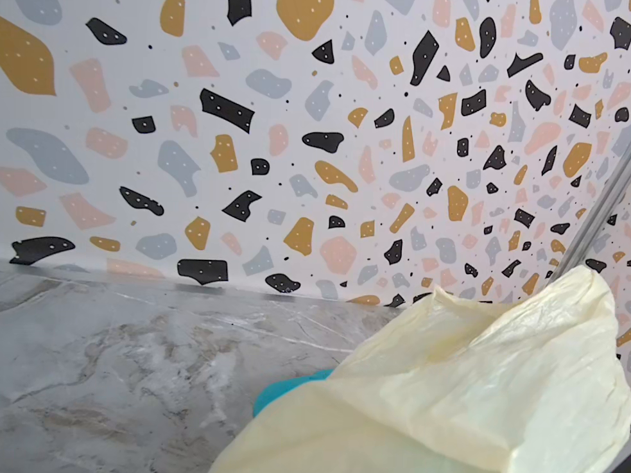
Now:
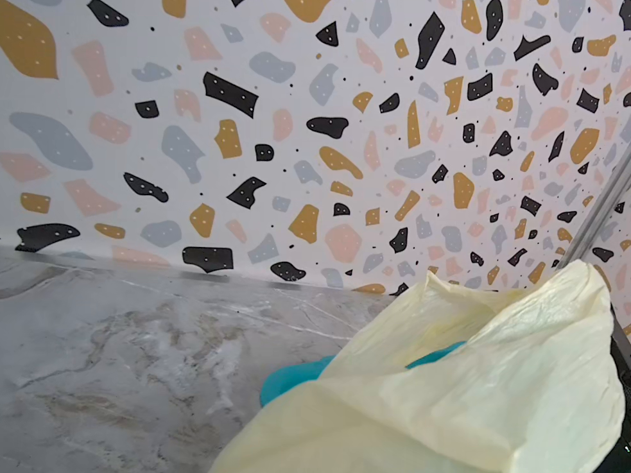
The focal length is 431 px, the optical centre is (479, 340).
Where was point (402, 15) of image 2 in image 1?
[396, 34]
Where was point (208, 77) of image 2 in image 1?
[205, 93]
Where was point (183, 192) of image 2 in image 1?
[179, 205]
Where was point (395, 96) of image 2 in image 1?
[389, 112]
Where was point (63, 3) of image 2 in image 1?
[62, 22]
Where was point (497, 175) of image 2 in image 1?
[490, 188]
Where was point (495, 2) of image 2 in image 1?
[488, 21]
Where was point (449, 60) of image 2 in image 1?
[443, 76]
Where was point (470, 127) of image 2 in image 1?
[464, 141]
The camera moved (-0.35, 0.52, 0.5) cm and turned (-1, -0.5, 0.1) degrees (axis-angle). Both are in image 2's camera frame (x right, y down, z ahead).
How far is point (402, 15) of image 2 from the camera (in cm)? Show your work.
In image 1: (396, 34)
Lens distortion: small, but non-square pixels can throw off triangulation
Depth by eye ≈ 51.1 cm
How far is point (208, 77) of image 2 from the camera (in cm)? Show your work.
In image 1: (205, 93)
Lens distortion: small, but non-square pixels can throw off triangulation
Depth by eye ≈ 45.2 cm
